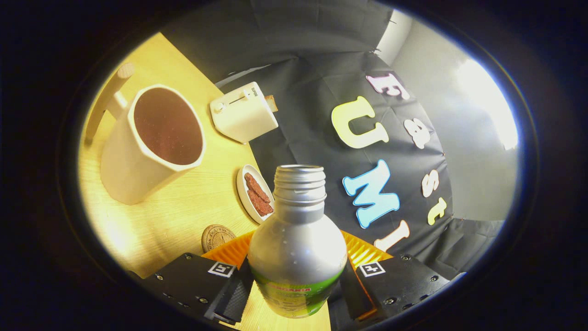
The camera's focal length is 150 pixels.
<question>If you stretched a string from the small white plate located at (242, 191) straight to the bottle located at (297, 248), how long would it be?</question>
<answer>25.8 centimetres</answer>
<question>If you stretched a string from the table located at (184, 211) straight to the white toaster located at (243, 113), how long would it be?</question>
<answer>31.6 centimetres</answer>
<question>If you stretched a string from the spot at (343, 127) straight to the coaster located at (217, 237), how long would it be?</question>
<answer>76.2 centimetres</answer>
<question>If you stretched a string from the spot at (304, 121) straight to the spot at (246, 171), how long would it be?</question>
<answer>47.7 centimetres</answer>
